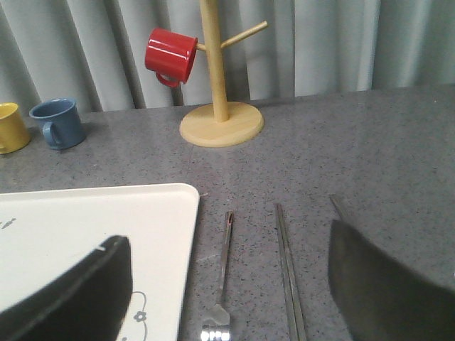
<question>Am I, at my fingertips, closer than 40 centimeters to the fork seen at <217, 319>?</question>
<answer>Yes</answer>
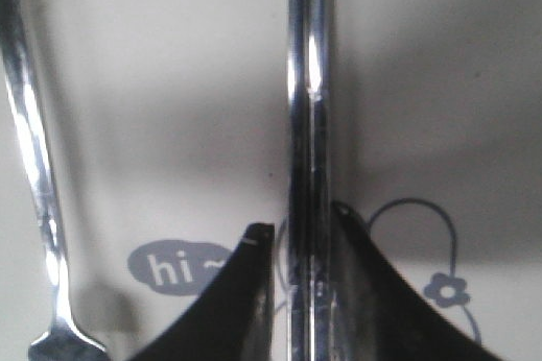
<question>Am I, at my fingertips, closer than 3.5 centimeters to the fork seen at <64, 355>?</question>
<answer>No</answer>
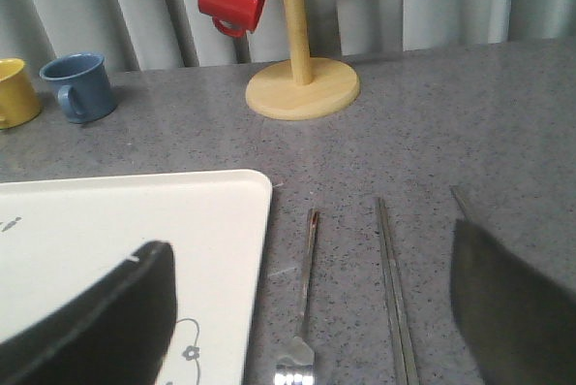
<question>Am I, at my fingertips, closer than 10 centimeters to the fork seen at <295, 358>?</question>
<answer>No</answer>
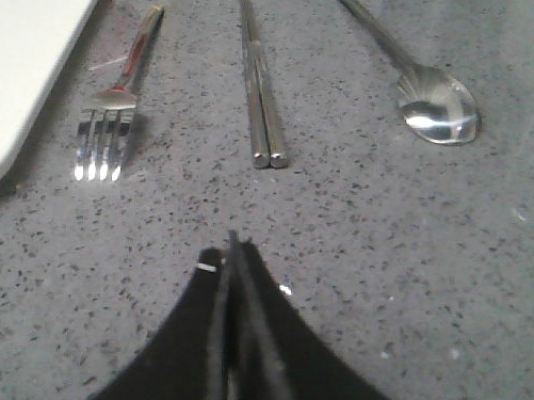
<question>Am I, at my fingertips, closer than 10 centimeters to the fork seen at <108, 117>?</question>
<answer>No</answer>
